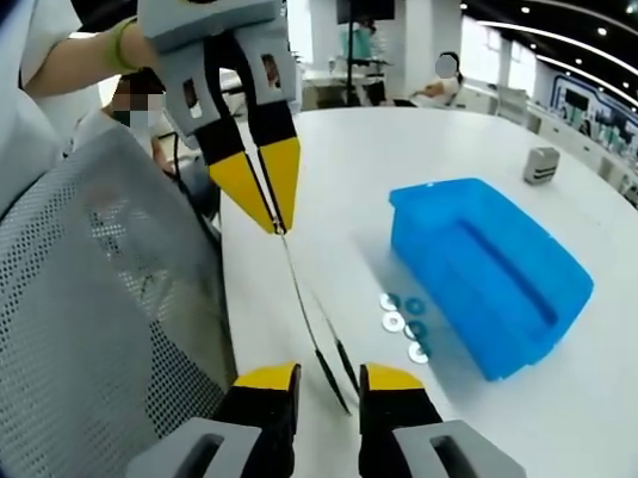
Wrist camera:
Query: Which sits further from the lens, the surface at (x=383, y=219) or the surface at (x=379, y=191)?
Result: the surface at (x=379, y=191)
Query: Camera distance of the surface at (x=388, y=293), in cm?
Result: 18.6 centimetres
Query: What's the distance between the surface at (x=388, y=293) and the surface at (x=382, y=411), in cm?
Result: 12.9 centimetres
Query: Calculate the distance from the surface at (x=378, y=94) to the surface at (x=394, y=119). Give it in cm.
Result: 203.6 centimetres
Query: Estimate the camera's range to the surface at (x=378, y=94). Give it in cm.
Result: 220.9 centimetres
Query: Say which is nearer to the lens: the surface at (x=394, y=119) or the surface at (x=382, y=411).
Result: the surface at (x=382, y=411)
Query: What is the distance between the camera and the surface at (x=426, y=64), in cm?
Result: 290.6 centimetres
